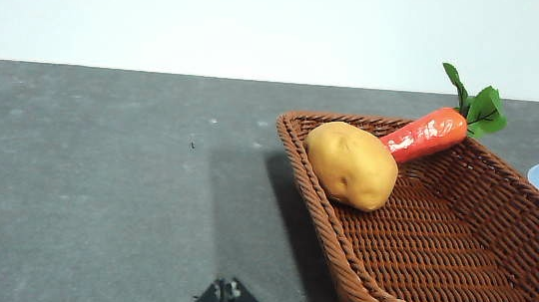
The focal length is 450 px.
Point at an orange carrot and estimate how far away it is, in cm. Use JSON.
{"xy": [440, 129], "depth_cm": 43.2}
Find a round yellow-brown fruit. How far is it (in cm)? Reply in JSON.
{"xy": [353, 165], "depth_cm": 37.5}
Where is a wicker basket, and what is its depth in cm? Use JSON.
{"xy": [433, 270], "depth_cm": 34.6}
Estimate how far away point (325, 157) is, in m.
0.389
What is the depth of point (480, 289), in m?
0.331
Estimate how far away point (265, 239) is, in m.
0.372
